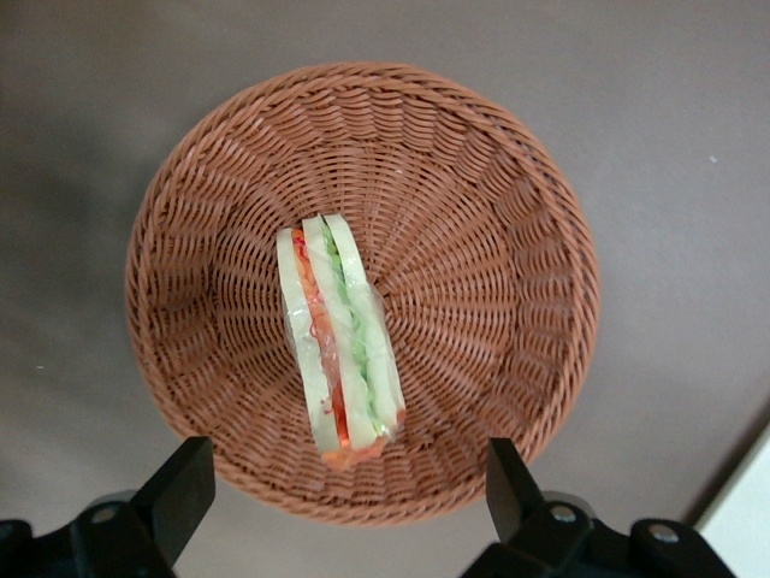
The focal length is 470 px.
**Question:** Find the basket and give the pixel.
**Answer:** (182, 241)

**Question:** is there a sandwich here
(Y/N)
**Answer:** Y

